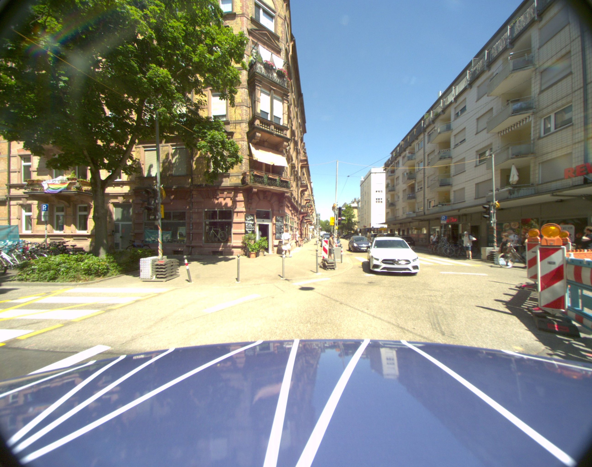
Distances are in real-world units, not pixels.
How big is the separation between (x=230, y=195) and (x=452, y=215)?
66.2 feet

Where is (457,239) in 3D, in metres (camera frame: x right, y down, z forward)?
(16.28, 0.35, 21.08)

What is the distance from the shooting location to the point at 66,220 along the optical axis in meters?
14.7

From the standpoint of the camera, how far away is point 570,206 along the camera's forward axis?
1123cm

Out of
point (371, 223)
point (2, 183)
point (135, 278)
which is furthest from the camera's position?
point (371, 223)

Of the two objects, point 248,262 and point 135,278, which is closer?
point 135,278

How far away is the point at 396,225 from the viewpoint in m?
35.4

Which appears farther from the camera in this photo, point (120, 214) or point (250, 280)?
point (120, 214)

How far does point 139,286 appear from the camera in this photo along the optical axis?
22.1 feet

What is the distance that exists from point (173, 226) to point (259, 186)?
244 inches

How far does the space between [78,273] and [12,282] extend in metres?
1.78

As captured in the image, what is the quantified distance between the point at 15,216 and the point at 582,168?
3434 centimetres

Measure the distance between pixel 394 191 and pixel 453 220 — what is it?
16538mm

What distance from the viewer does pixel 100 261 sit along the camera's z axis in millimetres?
8564

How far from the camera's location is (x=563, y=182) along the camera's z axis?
9.90 meters

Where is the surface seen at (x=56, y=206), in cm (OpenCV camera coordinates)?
(-1647, -202, 1425)

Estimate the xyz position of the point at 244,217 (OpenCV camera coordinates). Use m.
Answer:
(-3.34, -1.14, 13.10)

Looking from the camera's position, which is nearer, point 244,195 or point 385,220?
point 244,195

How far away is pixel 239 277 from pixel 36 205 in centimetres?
1750

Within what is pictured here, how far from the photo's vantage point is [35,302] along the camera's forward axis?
18.9 feet

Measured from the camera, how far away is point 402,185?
1233 inches

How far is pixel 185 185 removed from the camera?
43.3ft

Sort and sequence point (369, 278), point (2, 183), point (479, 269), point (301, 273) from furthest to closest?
point (2, 183) → point (479, 269) → point (301, 273) → point (369, 278)
